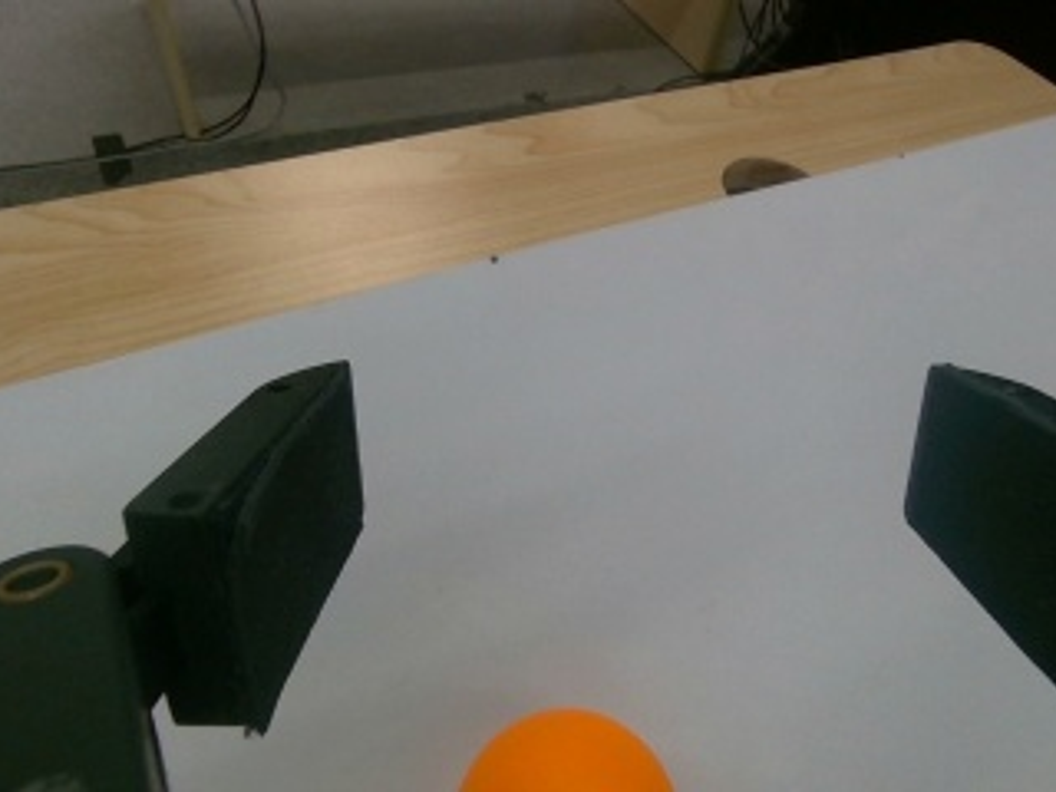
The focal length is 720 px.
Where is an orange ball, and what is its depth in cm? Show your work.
Pixel: (569, 750)
Edge pixels: (483, 750), (651, 750)
Span in pixels = 651 - 483 = 168 px
Real span ~ 2.9 cm
Distance from the camera = focal length * real span / span in pixels = 720 * 2.9 / 168 = 12.4 cm
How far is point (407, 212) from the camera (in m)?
0.28
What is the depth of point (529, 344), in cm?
21.8
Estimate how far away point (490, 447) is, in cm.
19.4
